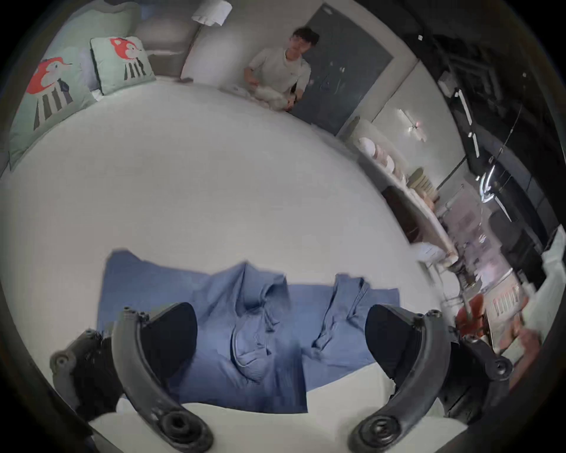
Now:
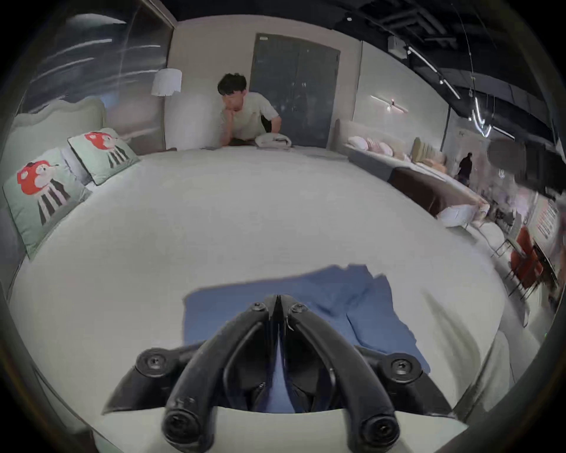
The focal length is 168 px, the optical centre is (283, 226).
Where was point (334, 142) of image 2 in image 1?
[345, 135]
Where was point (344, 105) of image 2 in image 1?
[370, 106]
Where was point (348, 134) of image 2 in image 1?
[361, 133]
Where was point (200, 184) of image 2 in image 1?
[218, 129]
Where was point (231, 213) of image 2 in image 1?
[249, 174]
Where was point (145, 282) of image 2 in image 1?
[150, 228]
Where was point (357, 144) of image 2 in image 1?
[365, 146]
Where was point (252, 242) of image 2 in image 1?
[268, 214]
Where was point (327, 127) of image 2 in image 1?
[344, 118]
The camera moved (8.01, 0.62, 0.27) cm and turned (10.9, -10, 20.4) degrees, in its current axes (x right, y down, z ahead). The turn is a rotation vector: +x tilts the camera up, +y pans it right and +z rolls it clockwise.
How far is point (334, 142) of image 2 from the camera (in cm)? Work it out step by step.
In image 1: (345, 135)
Lens distortion: too large to triangulate
Depth ≈ 266.8 cm
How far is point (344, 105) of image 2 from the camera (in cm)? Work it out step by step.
In image 1: (370, 106)
Lens distortion: too large to triangulate
Depth ≈ 235.8 cm
